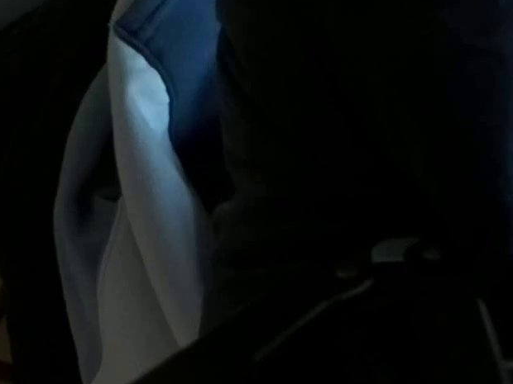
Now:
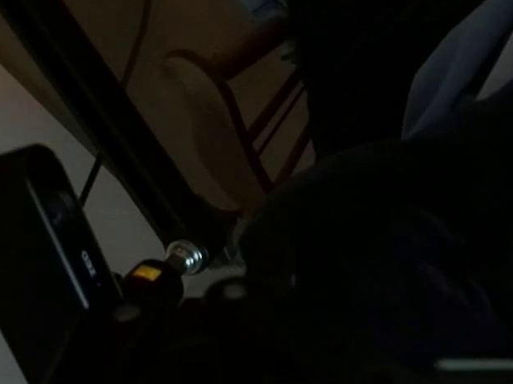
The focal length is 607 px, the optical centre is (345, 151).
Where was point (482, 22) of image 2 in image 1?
[91, 110]
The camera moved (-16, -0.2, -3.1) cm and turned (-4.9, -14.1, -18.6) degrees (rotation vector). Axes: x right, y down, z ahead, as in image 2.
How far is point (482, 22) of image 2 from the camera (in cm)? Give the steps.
Same point in image 1: (91, 110)
Lens distortion: small
With the camera's turn undone = (91, 110) rotated by (4.9, 14.1, 18.6) degrees = (281, 10)
Disparity in x = 281 - 482 = -201 px
Pixels from centre = 281 - 345 = -64 px
Depth = (focal length * move right - pixels from centre * move ahead) / disparity = (607 * (-16) - (-64) * (-3.1)) / (-201) = (-9712 - 198.4) / (-201) = -9910.4 / (-201) = 49.3 cm
